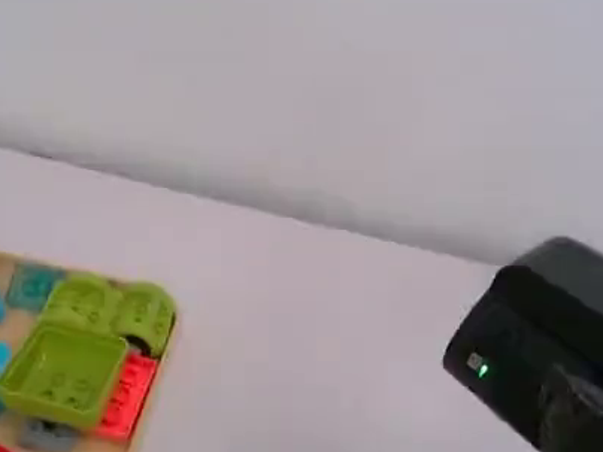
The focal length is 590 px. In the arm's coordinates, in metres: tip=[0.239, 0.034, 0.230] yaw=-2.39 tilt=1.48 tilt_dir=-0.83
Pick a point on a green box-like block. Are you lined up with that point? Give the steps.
Green box-like block: pixel (60, 379)
Going straight down, the gripper lands: below the image
Error right in the image ~ -0.095 m
Error up in the image ~ 0.202 m
Image right, in the arm's axes = (cos(yaw), sin(yaw)) = (cos(-2.39), sin(-2.39)) = (-0.731, -0.683)
Image up, in the arm's axes = (-sin(yaw), cos(yaw)) = (0.683, -0.731)
Move = error right * image right + error up * image up = -0.095 * (-0.731, -0.683) + 0.202 * (0.683, -0.731) = (0.207, -0.083) m
New position = tip + move = (0.239, 0.034) + (0.207, -0.083) = (0.446, -0.049) m
Length of the move = sqrt(0.207**2 + (-0.083)**2) = 0.223 m
Lined up (within 0.02 m)? 0.223 >= 0.02, so no
